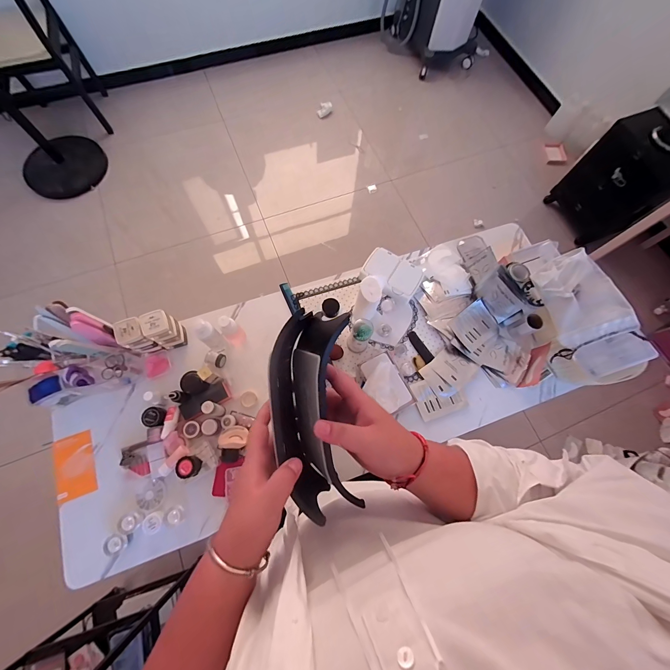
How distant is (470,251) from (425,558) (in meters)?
0.723

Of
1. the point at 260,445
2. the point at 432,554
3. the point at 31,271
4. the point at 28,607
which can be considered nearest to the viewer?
the point at 432,554

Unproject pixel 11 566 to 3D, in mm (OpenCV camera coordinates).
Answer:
(-1321, 945, 1246)

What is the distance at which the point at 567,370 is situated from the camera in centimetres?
64.7

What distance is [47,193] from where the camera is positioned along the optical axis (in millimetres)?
1617

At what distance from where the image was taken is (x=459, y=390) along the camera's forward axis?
2.201 feet

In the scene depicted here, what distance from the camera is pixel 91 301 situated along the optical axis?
1.518 meters

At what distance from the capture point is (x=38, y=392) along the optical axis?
1.871ft

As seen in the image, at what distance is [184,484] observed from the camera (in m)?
0.588

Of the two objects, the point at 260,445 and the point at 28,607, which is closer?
the point at 260,445

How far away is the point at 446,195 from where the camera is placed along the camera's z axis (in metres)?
1.788

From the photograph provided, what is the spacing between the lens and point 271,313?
0.724 meters

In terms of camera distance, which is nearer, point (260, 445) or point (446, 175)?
point (260, 445)

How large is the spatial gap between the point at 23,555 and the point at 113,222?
163.3 centimetres

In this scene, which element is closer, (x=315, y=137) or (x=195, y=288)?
(x=195, y=288)

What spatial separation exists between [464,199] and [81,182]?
84.65 inches

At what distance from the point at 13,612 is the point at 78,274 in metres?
1.469

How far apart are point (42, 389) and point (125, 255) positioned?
1.311 metres

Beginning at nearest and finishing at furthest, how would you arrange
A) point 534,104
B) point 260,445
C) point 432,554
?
point 432,554 < point 260,445 < point 534,104

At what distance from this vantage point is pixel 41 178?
5.354 feet

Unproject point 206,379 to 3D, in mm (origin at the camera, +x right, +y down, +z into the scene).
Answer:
(-251, 86, 597)

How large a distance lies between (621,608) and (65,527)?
79.5 cm

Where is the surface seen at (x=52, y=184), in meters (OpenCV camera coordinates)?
(-1.500, -0.800, 1.623)
